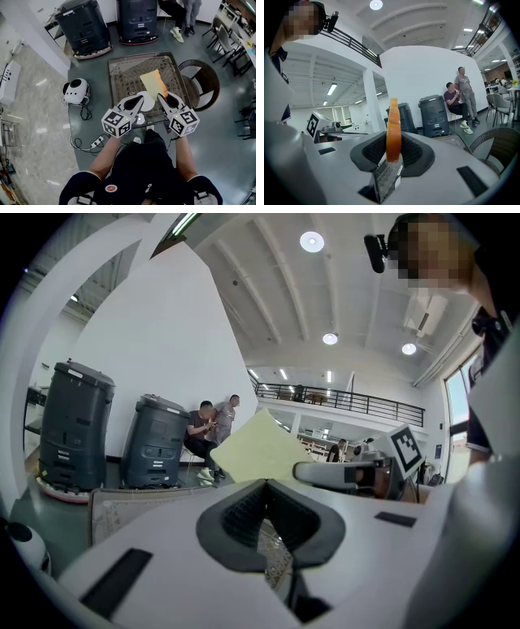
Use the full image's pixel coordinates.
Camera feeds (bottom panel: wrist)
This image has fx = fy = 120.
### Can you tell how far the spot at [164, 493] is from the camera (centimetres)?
Close to 41.8 centimetres.

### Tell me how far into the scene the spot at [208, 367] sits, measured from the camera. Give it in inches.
The camera is 83.4 inches from the spot at [208, 367].

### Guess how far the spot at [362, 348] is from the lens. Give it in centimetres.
Estimated at 443.6 centimetres.

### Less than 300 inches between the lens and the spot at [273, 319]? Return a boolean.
True

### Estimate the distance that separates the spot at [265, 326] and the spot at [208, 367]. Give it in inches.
Somewhere around 202.2 inches.

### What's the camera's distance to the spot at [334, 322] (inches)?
Around 153.2 inches.

